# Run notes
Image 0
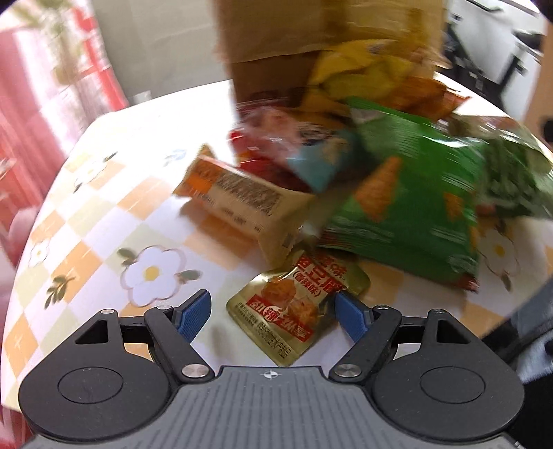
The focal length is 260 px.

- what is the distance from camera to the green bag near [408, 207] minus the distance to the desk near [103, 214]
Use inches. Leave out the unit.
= -3.6
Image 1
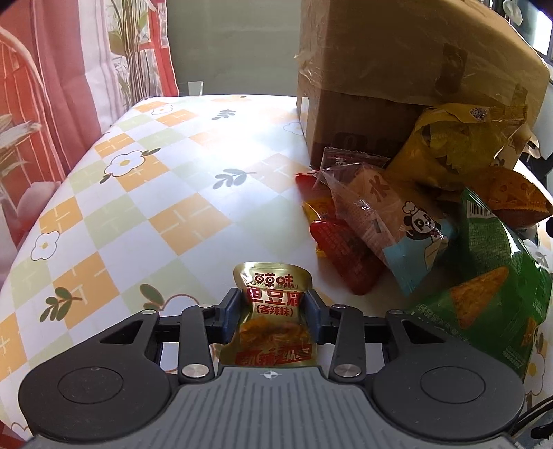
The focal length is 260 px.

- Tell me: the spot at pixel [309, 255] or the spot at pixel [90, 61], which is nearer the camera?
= spot at pixel [309, 255]
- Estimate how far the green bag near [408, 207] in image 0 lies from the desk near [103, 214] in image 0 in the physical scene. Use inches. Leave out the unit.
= 11.1
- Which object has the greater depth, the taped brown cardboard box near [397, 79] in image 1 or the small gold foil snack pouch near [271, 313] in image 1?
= taped brown cardboard box
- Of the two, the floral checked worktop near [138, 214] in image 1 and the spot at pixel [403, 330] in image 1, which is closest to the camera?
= spot at pixel [403, 330] in image 1
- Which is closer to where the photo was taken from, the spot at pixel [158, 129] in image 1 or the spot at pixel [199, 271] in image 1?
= spot at pixel [199, 271] in image 1
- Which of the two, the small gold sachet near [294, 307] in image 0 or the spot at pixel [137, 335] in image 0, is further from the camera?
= small gold sachet near [294, 307] in image 0
